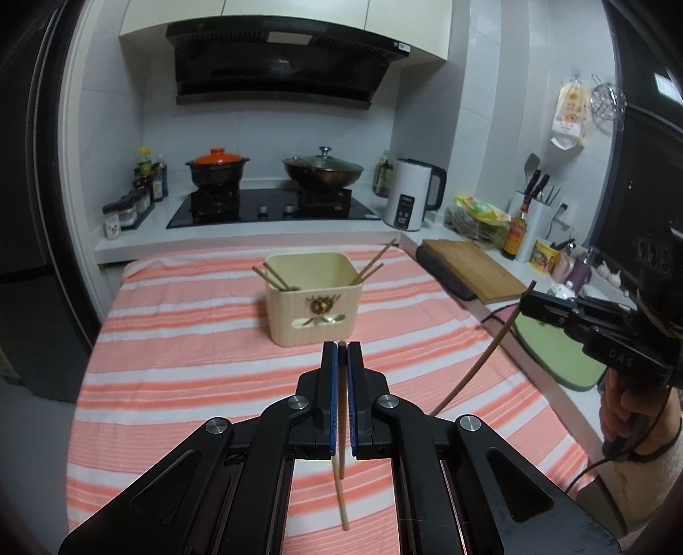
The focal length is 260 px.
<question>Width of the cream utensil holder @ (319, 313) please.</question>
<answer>159 mm</answer>
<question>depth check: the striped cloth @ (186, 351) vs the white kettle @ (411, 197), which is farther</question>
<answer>the white kettle</answer>
